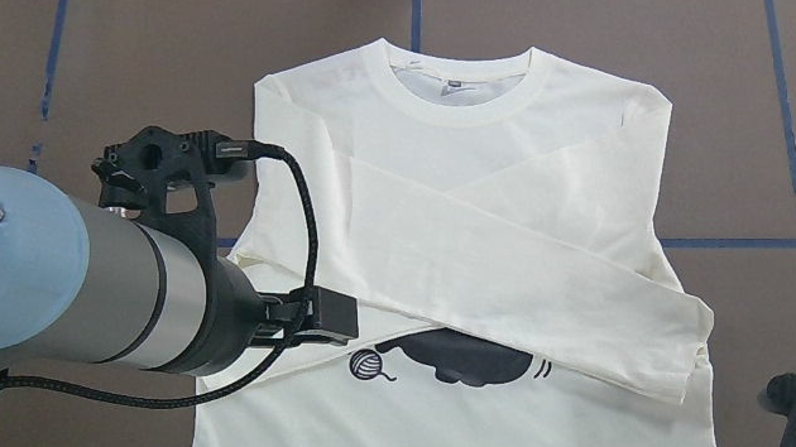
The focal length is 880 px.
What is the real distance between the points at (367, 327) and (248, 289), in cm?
34.1
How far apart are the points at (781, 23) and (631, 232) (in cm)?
33.5
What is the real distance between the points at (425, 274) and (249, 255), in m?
0.176
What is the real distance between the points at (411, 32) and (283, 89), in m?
0.160
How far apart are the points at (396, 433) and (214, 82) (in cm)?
45.2
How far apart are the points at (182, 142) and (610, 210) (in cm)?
51.9
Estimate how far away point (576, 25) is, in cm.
99.5
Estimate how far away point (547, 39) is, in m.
0.986
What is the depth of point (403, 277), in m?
0.875
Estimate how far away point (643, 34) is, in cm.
98.9
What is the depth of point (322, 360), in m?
0.849
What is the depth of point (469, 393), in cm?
83.9
